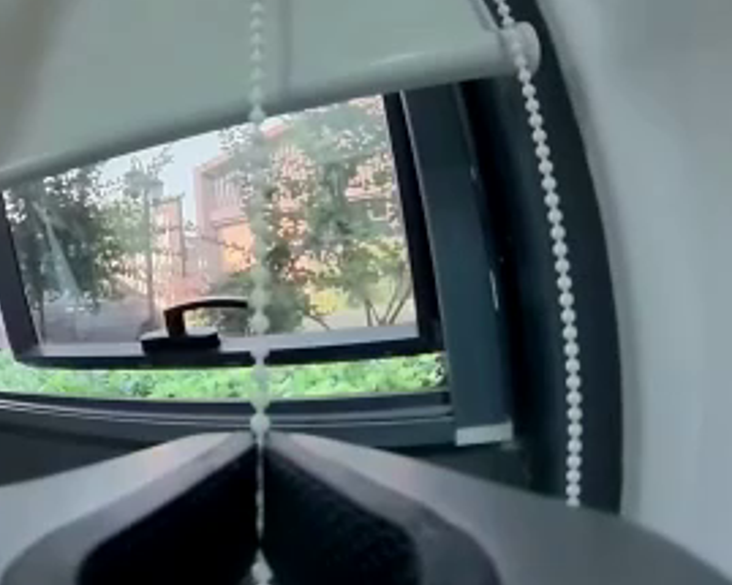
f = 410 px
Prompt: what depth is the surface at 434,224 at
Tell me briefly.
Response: It's roughly 240mm from the lens.

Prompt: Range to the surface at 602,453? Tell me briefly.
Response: That's 199mm.

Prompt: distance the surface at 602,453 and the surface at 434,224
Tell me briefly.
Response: I'd say 149mm.

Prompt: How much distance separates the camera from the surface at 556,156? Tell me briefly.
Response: Depth: 199mm.

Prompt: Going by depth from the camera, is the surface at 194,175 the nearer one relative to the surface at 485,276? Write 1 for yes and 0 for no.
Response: 0

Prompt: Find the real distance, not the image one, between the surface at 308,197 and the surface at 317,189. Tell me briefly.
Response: It comes to 14mm.

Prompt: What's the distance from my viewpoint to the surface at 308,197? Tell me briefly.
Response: Close to 475mm.

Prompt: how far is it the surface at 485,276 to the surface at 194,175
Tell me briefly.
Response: Close to 398mm.

